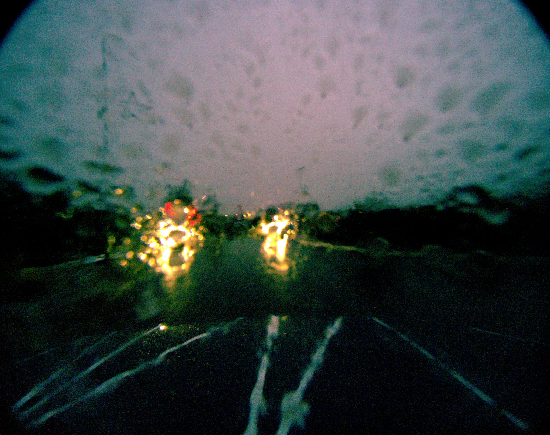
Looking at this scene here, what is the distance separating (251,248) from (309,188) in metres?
18.9

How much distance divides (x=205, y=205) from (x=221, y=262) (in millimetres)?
22388

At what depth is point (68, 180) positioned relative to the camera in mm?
17440

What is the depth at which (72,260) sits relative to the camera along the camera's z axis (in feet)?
28.7

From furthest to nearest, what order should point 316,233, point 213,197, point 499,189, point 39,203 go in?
point 213,197
point 39,203
point 316,233
point 499,189

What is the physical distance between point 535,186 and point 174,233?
59.7 m

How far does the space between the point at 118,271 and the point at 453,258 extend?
1083cm

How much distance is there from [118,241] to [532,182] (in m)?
63.0

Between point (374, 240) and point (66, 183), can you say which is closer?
point (374, 240)

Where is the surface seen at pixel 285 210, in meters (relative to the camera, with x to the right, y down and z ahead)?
(2.10, -1.98, 42.85)

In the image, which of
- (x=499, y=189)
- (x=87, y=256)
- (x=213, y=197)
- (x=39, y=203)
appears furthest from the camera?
(x=213, y=197)

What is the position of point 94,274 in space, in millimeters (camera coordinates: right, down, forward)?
(-5478, 1644, 5819)

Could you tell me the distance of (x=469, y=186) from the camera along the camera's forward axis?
2759 inches

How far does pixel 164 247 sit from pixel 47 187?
1331 centimetres

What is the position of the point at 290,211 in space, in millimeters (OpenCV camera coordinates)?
(3201, -1745, 42596)

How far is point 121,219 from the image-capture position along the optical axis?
10.4 metres

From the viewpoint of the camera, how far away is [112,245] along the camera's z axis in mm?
9918

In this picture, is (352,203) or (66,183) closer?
(352,203)

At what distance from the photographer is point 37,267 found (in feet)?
23.1

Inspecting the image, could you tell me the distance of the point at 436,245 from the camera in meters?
8.07

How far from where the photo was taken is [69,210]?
54.8 feet

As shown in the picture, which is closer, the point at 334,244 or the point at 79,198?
the point at 334,244

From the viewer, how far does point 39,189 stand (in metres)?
16.7
